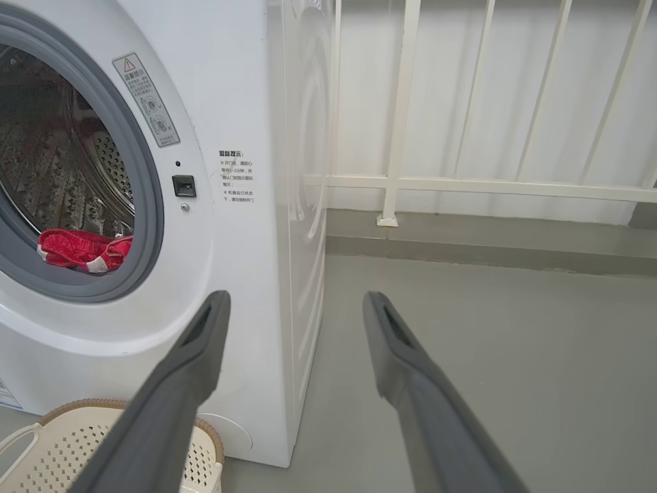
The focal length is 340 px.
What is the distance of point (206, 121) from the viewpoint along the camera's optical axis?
0.271 m

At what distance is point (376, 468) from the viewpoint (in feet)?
1.714

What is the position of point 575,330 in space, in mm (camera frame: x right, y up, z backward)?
(563, -192, -823)

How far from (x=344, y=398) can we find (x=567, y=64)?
1.118 metres

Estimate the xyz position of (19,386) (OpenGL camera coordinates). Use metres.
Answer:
(-0.521, -0.239, -0.490)

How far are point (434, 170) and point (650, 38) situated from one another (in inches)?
26.09

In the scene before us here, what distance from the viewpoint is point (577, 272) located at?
1.056 m

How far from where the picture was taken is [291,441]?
0.490 metres

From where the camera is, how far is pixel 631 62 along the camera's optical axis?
0.977 m

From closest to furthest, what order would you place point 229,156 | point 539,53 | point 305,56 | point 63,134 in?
point 229,156 < point 305,56 < point 63,134 < point 539,53

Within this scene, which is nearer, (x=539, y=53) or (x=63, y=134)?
(x=63, y=134)

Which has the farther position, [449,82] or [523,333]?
[449,82]

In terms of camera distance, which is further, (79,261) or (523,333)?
(523,333)

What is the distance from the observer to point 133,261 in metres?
0.366

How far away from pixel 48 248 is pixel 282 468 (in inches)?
19.04

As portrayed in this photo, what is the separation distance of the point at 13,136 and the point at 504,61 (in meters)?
1.215

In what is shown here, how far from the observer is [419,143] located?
1139mm

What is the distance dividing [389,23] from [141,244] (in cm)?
96.4

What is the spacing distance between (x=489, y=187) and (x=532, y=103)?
280 millimetres

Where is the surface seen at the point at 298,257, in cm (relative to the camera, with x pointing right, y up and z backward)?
(-3.8, -1.3, -42.5)

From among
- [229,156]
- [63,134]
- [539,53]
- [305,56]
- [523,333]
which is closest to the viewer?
[229,156]

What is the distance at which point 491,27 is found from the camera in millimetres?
987

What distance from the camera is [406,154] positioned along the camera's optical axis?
1.152 m
